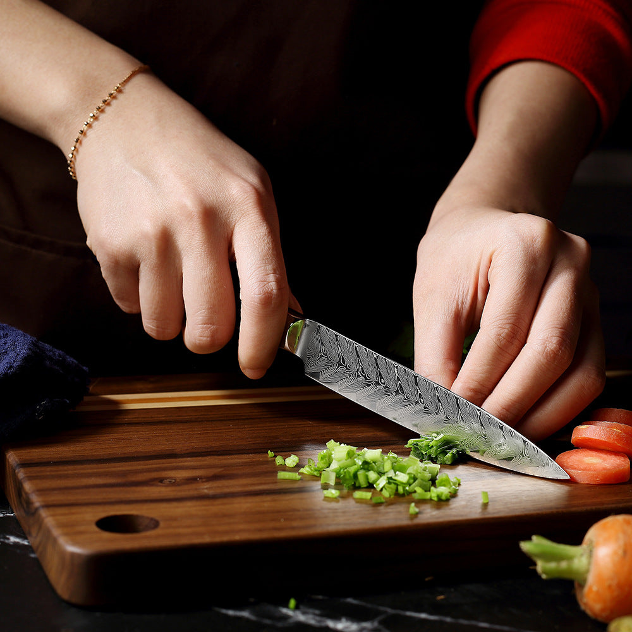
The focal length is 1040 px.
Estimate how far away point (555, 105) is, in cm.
53.5
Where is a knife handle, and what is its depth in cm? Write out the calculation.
Position in the image: (292, 330)
Edge pixels: (287, 351), (296, 311)
Apparent size = sqrt((296 - 287)^2 + (351 - 311)^2) = 41 px
Physical size ≈ 1.9 cm
Depth = focal length * physical size / apparent size = 1040 * 1.9 / 41 = 48.2 cm
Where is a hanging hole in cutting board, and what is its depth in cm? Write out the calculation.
Position in the image: (127, 523)
Edge pixels: (95, 523), (159, 523)
Apparent size = 159 - 95 = 64 px
Physical size ≈ 2.4 cm
Depth = focal length * physical size / apparent size = 1040 * 2.4 / 64 = 39.0 cm
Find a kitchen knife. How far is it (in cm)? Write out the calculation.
Position in the image: (409, 399)
Edge pixels: (285, 333), (566, 477)
Apparent size = sqrt((566 - 285)^2 + (477 - 333)^2) = 316 px
Physical size ≈ 14.3 cm
Depth = focal length * physical size / apparent size = 1040 * 14.3 / 316 = 47.1 cm
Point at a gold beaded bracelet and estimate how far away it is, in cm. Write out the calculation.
Position in the image: (94, 117)
Edge pixels: (69, 172), (143, 65)
Apparent size = sqrt((143 - 69)^2 + (172 - 65)^2) = 130 px
Physical size ≈ 6.1 cm
Depth = focal length * physical size / apparent size = 1040 * 6.1 / 130 = 48.8 cm
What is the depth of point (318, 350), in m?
0.492
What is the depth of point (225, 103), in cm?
56.2
